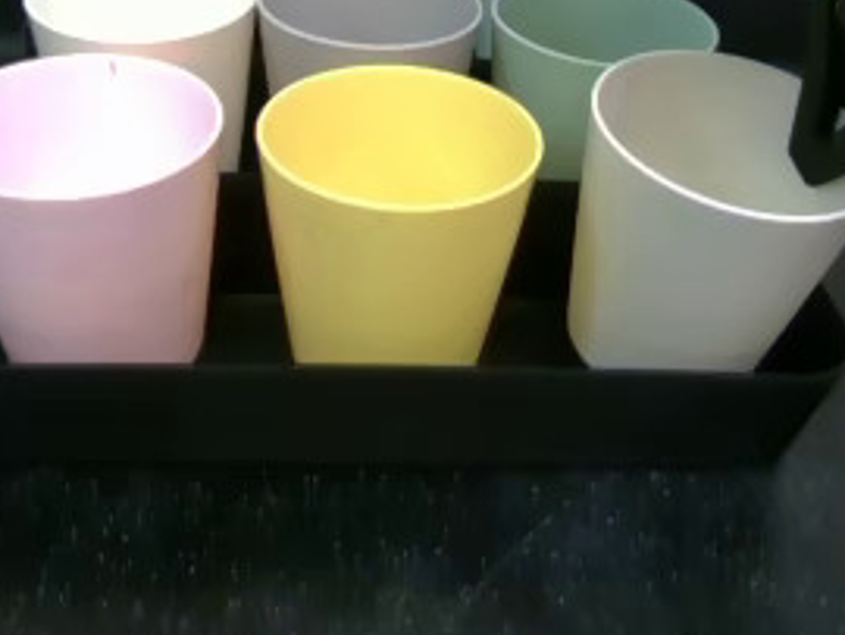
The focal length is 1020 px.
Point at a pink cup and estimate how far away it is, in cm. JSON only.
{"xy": [70, 142], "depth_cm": 28.8}
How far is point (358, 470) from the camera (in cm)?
28.6
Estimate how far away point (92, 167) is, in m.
0.293
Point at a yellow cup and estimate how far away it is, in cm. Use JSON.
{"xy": [399, 142], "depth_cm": 29.7}
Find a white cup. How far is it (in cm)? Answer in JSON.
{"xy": [711, 239], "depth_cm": 24.4}
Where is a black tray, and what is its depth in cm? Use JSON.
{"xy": [514, 411], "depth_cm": 27.2}
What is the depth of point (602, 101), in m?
0.278
